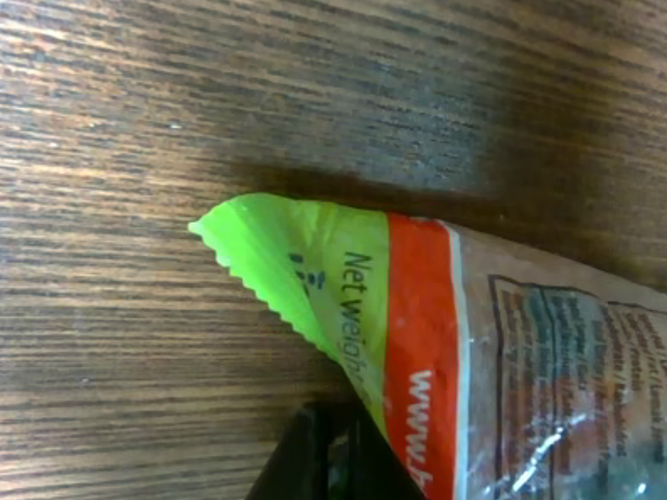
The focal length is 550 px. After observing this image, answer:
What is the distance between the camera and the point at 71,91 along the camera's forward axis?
0.202 ft

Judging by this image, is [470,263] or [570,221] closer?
[470,263]

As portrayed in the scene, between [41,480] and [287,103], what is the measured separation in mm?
68

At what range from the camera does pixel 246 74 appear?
0.221 feet

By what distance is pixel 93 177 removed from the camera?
6.7cm

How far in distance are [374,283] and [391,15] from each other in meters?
0.035

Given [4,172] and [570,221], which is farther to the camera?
[570,221]

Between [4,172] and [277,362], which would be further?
[277,362]

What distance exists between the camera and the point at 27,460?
0.269 ft

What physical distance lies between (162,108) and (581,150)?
68 mm

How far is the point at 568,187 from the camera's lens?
0.095m

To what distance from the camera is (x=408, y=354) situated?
0.238ft

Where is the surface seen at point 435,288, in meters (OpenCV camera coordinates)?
(0.014, 0.005, 0.075)

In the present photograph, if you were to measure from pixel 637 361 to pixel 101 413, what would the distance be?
82 mm

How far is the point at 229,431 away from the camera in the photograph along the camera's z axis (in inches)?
3.68

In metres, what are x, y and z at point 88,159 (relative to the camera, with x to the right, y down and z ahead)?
(-0.029, -0.011, 0.066)

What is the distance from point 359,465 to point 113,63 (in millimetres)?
57

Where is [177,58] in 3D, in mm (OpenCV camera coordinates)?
(-18, -23, 64)

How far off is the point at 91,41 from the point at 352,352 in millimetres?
49

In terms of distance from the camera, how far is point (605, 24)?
0.270ft

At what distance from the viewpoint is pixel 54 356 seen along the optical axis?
0.076m
